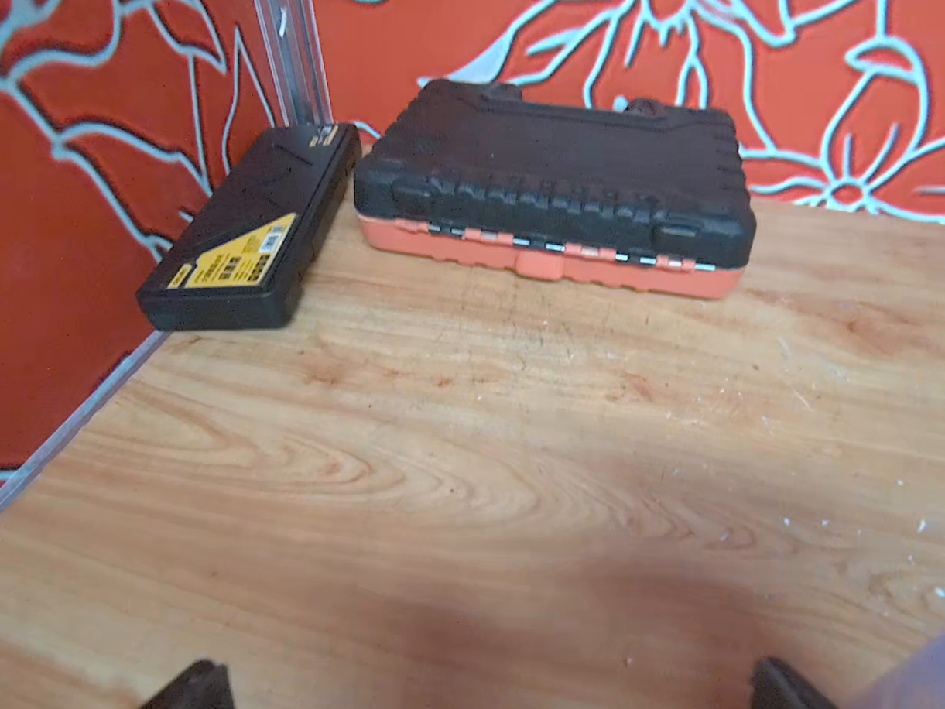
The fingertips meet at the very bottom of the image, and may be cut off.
**Please state the horizontal and vertical adjustment that aligns the gripper's axis with the slim black case @ <252, 239>. Give it in mm. Leave out the unit. Count right and up as positive.**
[-160, 15]

**In the wrist camera's image, what's the vertical gap between the black tool case @ <549, 183> and the gripper's pointing direction (mm)? Leave out the unit. Positive means up.**
47

**How far ahead of your fingertips is the slim black case @ <252, 239>, counting only the way the gripper faces (mm)? Leave out the unit.**
295

**Test item: indicate whether the black tool case @ <549, 183> is located left or right of the gripper.**
right

**If we only count the gripper's forward direction, how far is the black tool case @ <549, 183> from the fingertips (mm)? Leave out the unit.**
300

